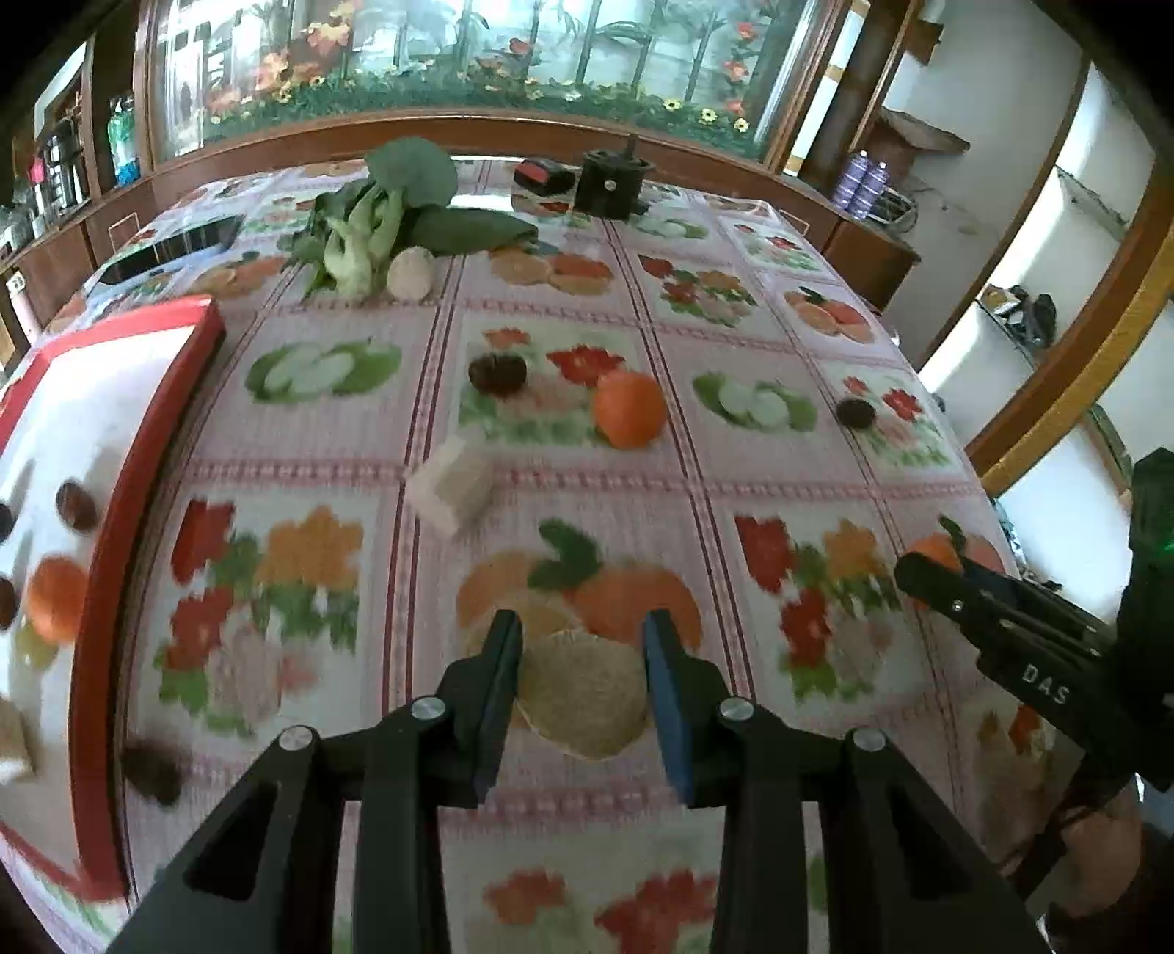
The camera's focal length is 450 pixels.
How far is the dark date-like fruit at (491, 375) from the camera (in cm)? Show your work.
Real span ≈ 2.8 cm
Endpoints: (467, 373), (527, 378)
Span in the image = √((527 − 467)² + (378 − 373)²) = 60 px
Distance from the camera = focal length × real span ÷ span in the image = 450 × 2.8 ÷ 60 = 21.0 cm
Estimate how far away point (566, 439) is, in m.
0.198
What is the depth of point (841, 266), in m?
1.088
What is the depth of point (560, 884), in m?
0.103
